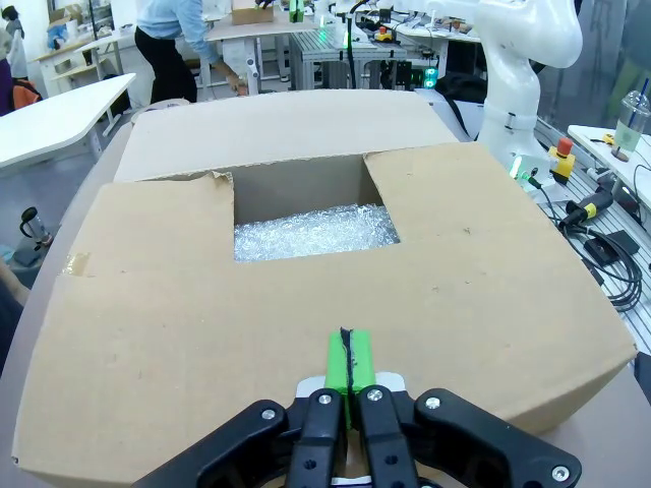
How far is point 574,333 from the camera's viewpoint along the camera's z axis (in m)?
0.166

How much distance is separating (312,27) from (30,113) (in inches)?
54.61

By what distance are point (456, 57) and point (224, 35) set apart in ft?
4.508

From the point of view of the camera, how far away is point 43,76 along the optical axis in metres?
2.722

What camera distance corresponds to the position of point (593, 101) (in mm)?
2459

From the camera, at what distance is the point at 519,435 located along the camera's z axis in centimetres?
7.7

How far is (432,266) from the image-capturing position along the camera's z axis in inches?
8.19

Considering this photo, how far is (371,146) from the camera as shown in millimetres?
330

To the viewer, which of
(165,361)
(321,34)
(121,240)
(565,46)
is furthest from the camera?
(321,34)

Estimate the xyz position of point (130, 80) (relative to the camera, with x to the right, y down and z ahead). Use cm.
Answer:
(-65.1, -56.5, 103.7)

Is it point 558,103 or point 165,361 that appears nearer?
point 165,361

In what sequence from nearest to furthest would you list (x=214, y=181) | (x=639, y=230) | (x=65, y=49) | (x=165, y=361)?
(x=165, y=361), (x=214, y=181), (x=639, y=230), (x=65, y=49)

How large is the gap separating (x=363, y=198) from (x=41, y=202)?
2.614m

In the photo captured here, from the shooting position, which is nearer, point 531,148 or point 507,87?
point 507,87

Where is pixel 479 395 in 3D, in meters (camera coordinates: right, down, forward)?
(0.071, 0.067, 0.147)

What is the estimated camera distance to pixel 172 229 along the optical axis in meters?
0.249

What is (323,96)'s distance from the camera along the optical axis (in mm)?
394

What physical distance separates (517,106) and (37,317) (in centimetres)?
80.3

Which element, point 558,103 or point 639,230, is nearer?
point 639,230

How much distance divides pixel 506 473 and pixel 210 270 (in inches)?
7.10

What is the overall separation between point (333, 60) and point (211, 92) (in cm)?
207.9

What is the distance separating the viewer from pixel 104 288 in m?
0.193

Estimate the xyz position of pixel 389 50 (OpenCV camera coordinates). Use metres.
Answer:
(0.363, -1.091, 1.812)
